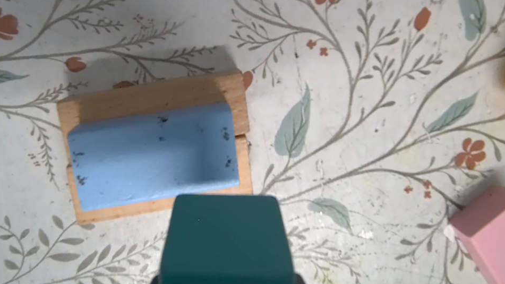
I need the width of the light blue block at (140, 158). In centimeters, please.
3.0 centimeters
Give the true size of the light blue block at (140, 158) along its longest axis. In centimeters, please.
6.0 centimeters
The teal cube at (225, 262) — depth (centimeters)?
8.0 centimeters
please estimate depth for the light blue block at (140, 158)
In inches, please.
5.2 inches
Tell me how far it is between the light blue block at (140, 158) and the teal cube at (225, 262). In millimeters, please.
61 millimeters
